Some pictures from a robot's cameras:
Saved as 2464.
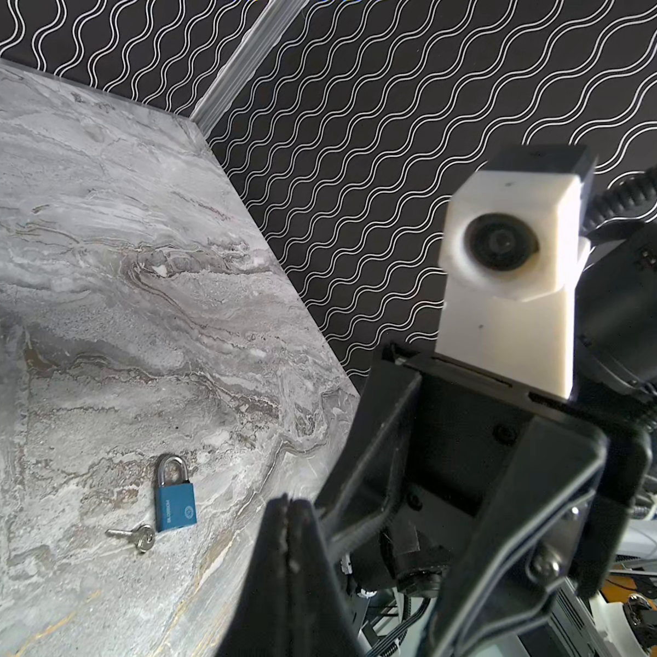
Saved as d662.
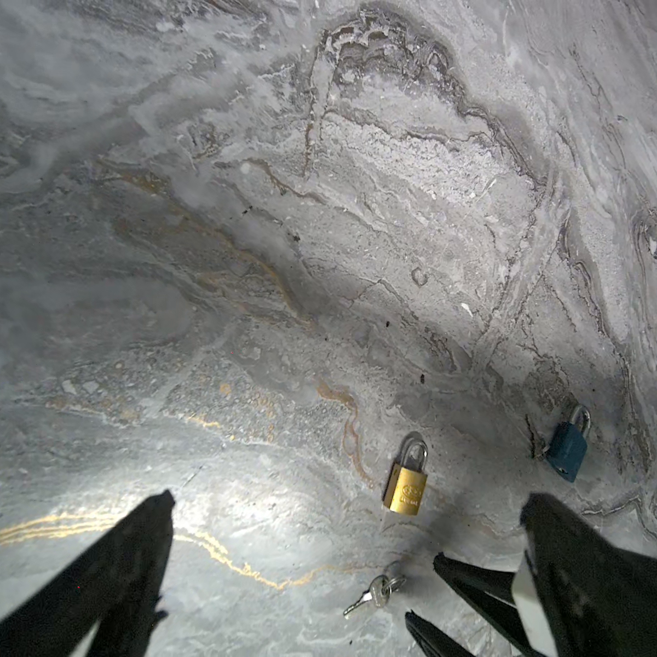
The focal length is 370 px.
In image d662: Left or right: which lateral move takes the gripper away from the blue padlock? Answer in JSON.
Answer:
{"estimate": "left"}
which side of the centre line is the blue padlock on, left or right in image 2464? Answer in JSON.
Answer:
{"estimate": "left"}
